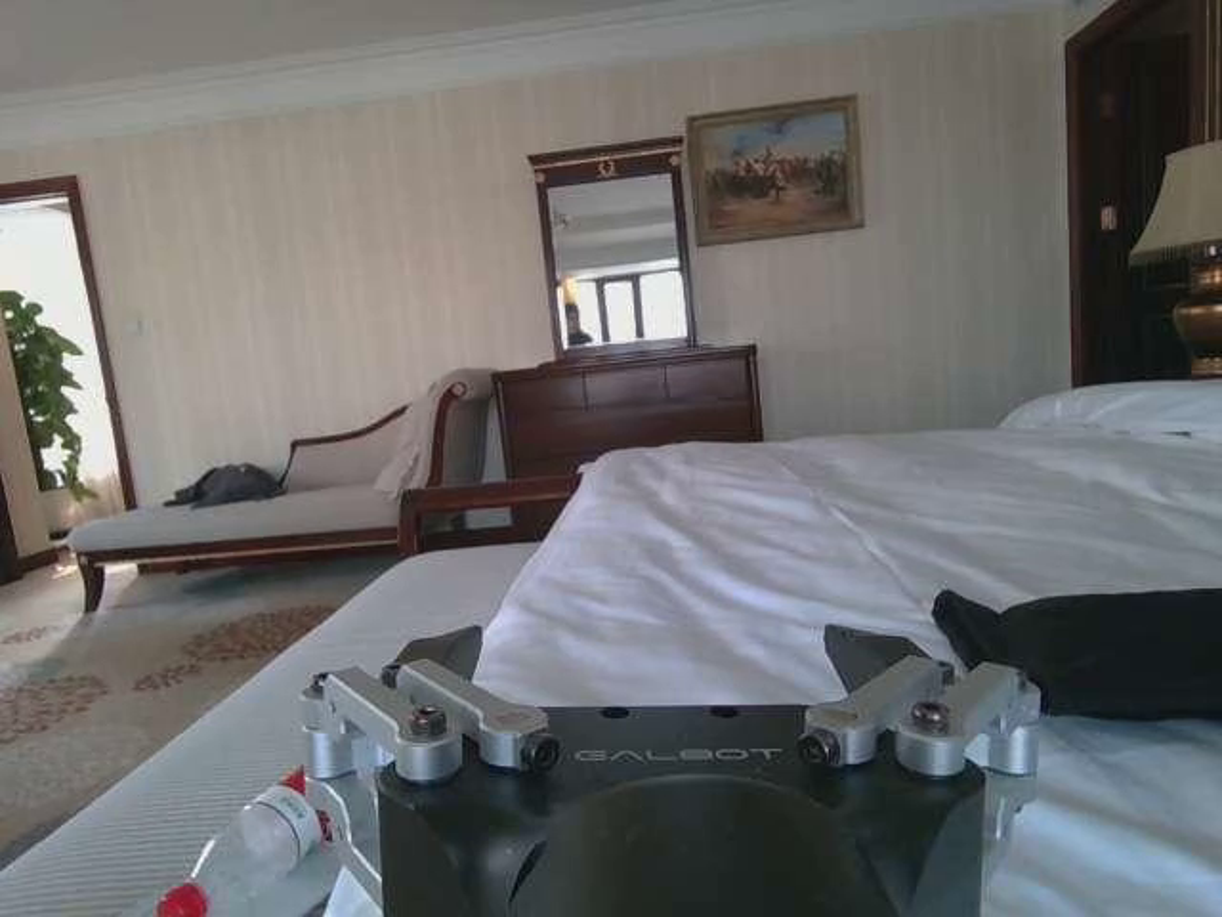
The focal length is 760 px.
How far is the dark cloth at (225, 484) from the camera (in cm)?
358.8
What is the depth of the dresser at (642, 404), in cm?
335.3
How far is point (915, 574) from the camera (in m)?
0.691
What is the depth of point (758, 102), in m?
3.587
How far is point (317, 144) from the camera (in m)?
3.729
